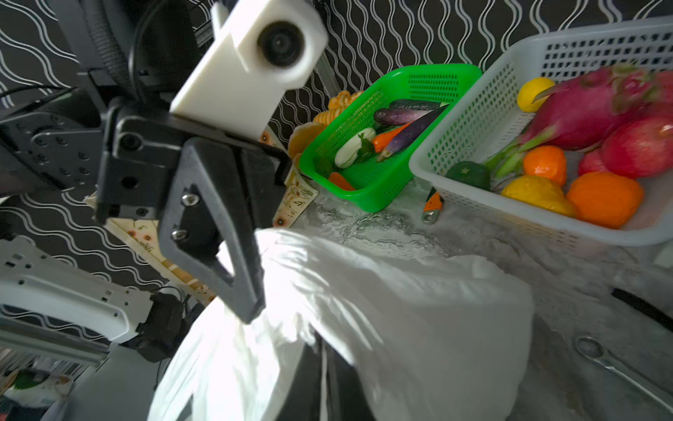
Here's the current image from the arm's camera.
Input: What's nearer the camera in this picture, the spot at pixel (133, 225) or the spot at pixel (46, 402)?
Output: The spot at pixel (133, 225) is closer.
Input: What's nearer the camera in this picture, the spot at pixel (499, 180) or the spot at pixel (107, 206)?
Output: The spot at pixel (107, 206) is closer.
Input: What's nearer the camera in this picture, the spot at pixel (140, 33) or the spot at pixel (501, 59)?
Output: The spot at pixel (140, 33) is closer.
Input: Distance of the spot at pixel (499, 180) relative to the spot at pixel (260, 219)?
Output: About 41.3 cm, straight-line.
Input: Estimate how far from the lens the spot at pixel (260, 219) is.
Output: The depth is 11.2 cm.
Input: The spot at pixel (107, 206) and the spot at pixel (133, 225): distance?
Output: approx 30.6 cm
